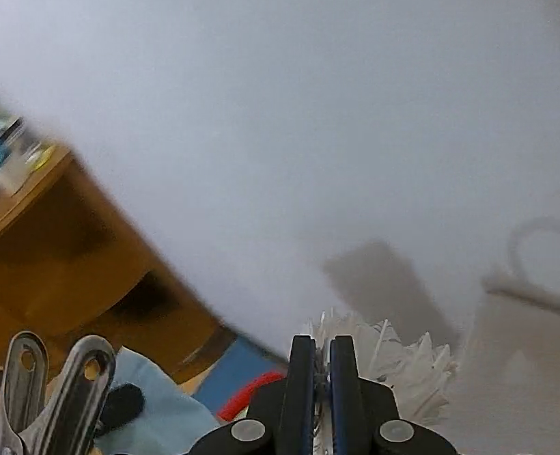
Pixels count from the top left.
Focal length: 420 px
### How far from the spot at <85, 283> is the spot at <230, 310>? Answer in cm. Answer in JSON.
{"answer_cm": 48.1}

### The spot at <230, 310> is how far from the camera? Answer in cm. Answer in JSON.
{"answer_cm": 105.7}

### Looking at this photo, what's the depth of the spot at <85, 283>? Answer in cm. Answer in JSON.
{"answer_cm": 117.3}

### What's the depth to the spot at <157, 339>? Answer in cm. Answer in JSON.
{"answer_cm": 137.2}

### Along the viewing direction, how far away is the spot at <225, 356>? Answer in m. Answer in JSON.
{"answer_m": 1.340}

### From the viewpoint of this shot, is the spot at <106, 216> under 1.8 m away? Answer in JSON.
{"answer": true}

